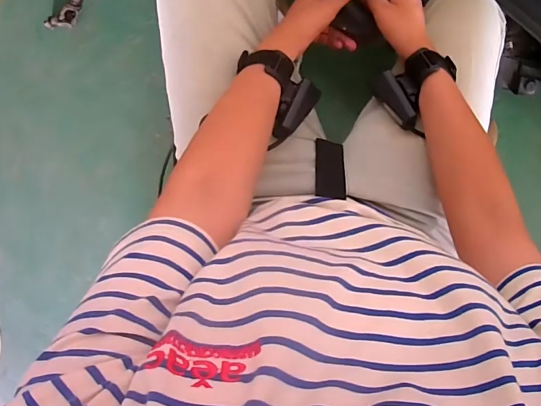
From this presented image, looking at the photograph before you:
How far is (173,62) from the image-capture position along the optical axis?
0.458 metres

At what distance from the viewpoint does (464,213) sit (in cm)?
36.9

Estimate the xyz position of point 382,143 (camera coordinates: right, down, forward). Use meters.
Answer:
(0.127, -0.066, 0.458)

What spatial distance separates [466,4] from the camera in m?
0.474

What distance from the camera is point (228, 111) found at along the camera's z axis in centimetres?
37.3

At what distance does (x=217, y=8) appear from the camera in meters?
0.425

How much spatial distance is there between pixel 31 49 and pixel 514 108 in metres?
1.164

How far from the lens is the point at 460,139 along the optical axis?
1.304 ft

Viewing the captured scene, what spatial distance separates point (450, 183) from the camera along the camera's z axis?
1.306 feet

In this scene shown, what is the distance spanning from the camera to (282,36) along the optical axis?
0.441 metres

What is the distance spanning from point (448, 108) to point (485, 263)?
0.186m

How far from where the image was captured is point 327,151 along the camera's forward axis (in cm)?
46.5

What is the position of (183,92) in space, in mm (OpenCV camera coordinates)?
(-102, -127, 465)

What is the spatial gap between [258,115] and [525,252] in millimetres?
275

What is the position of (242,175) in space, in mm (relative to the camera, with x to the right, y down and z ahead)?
(-25, -24, 365)
